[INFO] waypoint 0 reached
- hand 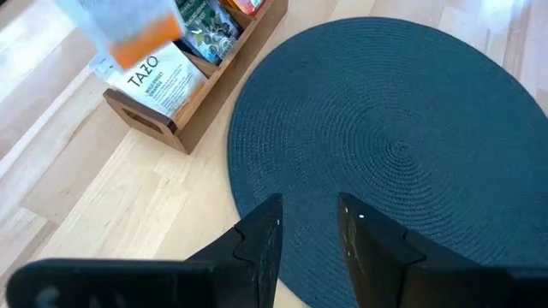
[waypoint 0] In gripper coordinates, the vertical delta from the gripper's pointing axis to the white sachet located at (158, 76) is 0.039 metres up.
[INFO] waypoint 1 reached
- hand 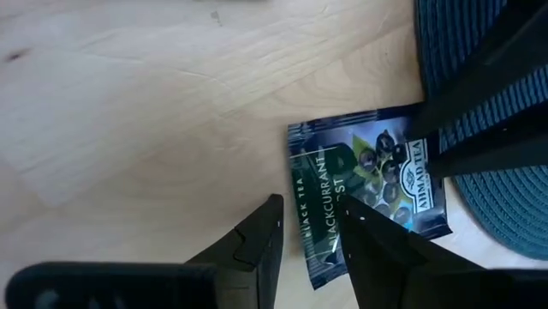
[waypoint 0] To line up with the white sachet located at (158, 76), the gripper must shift left.
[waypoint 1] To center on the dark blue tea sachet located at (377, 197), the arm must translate right.
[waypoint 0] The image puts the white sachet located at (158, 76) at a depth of 0.249 metres.
